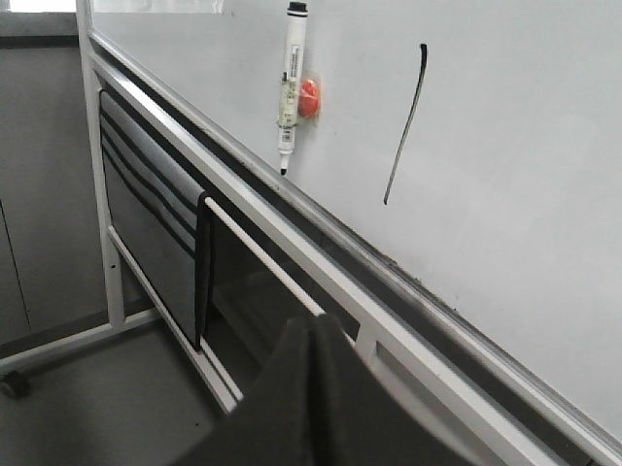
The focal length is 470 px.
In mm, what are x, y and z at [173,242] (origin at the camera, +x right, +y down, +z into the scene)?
(-215, 29, 724)

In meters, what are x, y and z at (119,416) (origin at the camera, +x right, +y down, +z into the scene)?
(-0.475, 0.471, 1.165)

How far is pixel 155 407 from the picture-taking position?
119.9 cm

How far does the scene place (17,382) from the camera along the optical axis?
116.7cm

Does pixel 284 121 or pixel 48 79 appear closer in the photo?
pixel 284 121

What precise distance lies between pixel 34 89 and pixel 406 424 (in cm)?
99.1

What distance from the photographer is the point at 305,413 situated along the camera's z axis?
7.4cm

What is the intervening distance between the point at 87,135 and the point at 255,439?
3.370 ft

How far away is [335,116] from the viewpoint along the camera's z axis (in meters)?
0.371

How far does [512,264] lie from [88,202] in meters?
0.989

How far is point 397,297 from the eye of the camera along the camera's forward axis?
362mm

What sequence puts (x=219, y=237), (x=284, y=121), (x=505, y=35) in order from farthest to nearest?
(x=219, y=237), (x=284, y=121), (x=505, y=35)

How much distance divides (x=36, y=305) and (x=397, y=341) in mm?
1059

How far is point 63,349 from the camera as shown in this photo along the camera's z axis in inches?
48.86

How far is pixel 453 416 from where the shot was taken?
0.356 m

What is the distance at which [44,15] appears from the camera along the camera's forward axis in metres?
0.804

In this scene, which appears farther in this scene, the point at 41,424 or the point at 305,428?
the point at 41,424

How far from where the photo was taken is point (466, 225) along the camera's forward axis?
11.64 inches

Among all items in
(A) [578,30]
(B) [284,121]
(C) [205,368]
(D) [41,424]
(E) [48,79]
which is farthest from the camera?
(D) [41,424]

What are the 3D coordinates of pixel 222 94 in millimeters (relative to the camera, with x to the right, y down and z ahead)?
(-99, -137, 508)

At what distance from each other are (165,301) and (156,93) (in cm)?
37.2

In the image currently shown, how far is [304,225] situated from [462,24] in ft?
0.746
